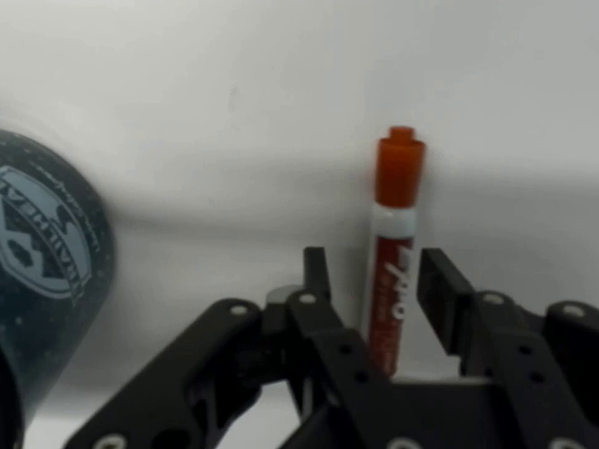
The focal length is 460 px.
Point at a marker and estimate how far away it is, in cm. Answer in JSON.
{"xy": [399, 159], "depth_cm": 17.0}
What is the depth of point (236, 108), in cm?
17.2
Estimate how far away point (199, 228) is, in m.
0.188
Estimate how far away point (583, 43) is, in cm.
17.3
